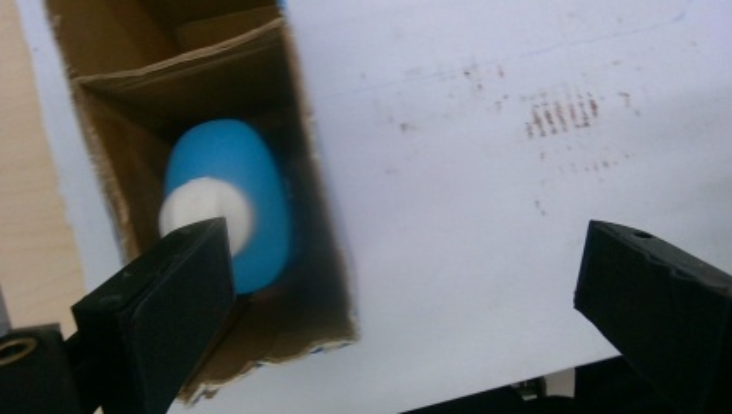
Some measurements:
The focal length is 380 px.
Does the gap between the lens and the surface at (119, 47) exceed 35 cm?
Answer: Nope
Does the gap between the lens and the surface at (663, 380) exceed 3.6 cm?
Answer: Yep
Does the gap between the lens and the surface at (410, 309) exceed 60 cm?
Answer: Nope
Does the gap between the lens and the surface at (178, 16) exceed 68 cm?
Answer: Nope
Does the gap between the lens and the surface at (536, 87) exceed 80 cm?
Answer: Nope
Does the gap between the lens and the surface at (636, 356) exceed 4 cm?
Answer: Yep
